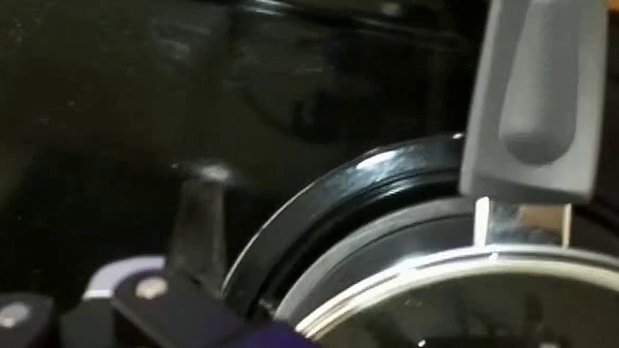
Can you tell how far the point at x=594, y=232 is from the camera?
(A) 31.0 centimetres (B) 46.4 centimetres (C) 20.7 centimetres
(A)
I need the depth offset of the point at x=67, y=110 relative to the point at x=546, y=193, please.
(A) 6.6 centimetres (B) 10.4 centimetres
(B)
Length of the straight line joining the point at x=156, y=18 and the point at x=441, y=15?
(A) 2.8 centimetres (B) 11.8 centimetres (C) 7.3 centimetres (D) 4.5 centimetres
(B)
